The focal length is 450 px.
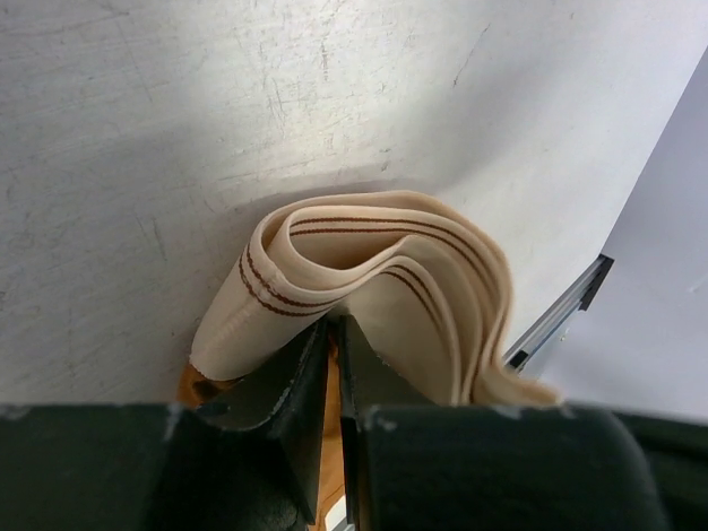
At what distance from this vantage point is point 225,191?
0.325 ft

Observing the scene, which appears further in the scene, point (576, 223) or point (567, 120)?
point (576, 223)

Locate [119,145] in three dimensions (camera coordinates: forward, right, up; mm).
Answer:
(78, -41, 21)

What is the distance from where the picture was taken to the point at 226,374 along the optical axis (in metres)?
0.12

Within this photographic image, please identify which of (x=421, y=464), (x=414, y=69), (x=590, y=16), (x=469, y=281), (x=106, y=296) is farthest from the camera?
(x=590, y=16)

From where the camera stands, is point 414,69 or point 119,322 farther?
point 414,69

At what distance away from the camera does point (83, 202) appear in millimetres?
78

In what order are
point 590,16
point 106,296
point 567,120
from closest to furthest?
1. point 106,296
2. point 590,16
3. point 567,120

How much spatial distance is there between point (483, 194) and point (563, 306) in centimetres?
39.8

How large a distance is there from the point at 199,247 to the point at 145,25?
0.05m

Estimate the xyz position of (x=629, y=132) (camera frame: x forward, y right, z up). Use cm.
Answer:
(33.9, 21.0, 10.1)

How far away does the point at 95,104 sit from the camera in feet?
0.24

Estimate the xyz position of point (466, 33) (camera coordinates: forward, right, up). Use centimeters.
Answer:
(13.3, 3.4, 7.0)

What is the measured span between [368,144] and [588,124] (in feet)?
0.63

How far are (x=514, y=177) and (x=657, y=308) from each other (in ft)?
1.63

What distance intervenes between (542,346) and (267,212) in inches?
21.58

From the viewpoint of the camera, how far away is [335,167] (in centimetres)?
12.2

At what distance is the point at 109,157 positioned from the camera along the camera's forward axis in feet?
0.25

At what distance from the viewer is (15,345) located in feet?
0.27

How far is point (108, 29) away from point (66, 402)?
0.08 m

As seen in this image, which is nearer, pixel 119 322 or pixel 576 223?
pixel 119 322

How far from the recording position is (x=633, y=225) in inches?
22.21

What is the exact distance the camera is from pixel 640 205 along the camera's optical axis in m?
0.55
